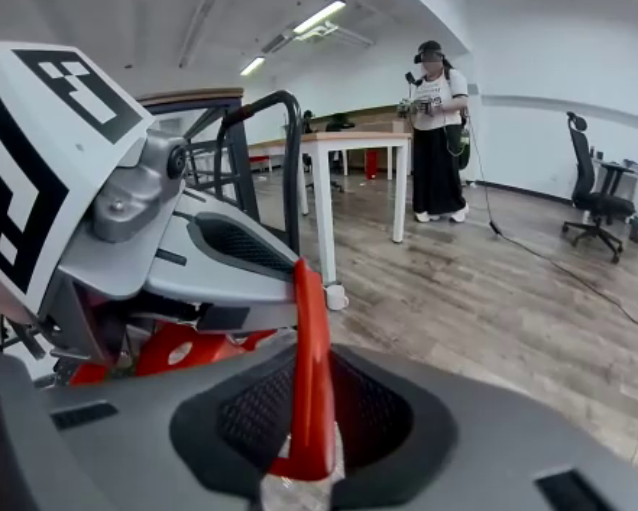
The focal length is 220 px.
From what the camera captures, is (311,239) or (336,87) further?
(336,87)

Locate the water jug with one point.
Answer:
(294, 504)

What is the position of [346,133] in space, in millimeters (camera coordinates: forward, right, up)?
(864, 122, 528)

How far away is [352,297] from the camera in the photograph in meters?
1.099

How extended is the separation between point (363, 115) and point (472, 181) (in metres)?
2.713

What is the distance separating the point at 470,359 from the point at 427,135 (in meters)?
1.772

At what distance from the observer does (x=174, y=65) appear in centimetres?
387.1

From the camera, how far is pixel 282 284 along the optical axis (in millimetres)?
120

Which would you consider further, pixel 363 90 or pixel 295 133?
pixel 363 90

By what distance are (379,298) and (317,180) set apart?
0.644m

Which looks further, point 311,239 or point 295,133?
point 311,239

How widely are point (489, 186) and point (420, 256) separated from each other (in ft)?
9.974

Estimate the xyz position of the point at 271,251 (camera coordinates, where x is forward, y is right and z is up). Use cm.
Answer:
(14.5, -3.2, 0.3)

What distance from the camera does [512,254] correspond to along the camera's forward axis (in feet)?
4.178

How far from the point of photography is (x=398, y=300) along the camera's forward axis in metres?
1.040

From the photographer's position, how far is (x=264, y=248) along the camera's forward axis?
5.69 inches

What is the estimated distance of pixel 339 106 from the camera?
14.956 ft

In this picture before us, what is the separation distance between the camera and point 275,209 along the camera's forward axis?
8.857ft
